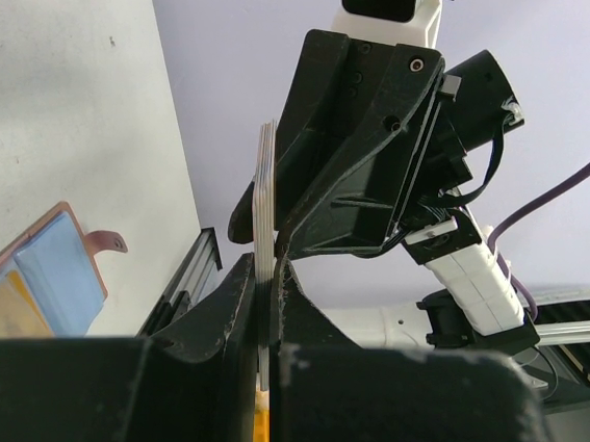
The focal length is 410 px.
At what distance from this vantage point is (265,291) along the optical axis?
0.12 meters

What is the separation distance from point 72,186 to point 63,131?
0.05 metres

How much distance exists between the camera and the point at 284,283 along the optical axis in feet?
0.37

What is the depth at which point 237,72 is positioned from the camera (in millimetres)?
692

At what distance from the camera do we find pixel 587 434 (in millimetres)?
2514

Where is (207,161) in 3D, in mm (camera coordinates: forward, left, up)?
(753, 162, 110)

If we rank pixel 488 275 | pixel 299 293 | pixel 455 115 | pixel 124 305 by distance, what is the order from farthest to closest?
1. pixel 124 305
2. pixel 488 275
3. pixel 455 115
4. pixel 299 293

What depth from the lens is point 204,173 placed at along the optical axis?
2.501 feet

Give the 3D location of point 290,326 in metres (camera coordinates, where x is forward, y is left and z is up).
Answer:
(0.084, 0.001, -0.022)

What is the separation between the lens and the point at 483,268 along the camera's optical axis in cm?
38.8

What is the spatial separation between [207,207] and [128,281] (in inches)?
14.05

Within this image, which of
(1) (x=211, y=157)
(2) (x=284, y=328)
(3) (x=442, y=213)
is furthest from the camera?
(1) (x=211, y=157)

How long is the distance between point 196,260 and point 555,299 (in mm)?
808

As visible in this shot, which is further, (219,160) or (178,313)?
(219,160)

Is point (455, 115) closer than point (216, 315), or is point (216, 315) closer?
point (216, 315)

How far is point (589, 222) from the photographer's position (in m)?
0.86

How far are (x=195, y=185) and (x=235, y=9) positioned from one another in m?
0.31

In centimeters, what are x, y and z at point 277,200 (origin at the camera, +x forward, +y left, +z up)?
(18.2, 0.8, 0.9)

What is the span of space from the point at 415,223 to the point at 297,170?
0.524ft

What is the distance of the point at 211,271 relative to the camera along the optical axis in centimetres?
78.4

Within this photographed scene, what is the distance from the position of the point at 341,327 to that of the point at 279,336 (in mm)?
448

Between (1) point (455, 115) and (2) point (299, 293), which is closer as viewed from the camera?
(2) point (299, 293)

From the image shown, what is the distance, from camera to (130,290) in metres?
0.45
